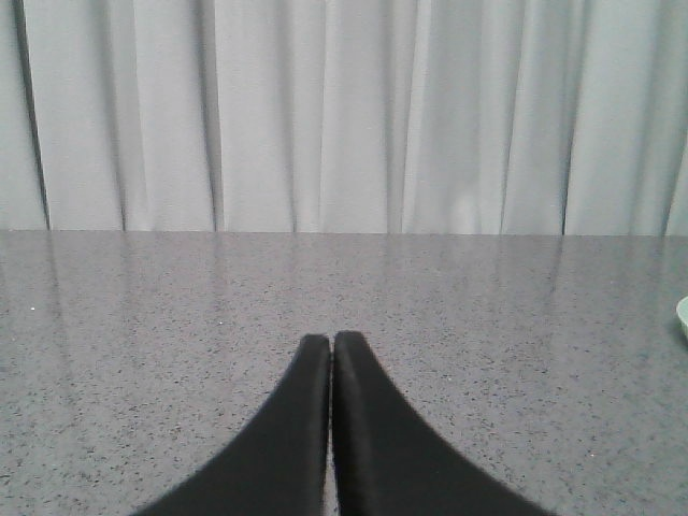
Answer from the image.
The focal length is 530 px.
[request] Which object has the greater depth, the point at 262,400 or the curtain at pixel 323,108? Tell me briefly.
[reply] The curtain at pixel 323,108, by depth.
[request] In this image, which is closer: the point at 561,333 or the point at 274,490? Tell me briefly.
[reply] The point at 274,490.
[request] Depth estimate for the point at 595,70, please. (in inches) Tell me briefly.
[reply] 28.8 inches or so.
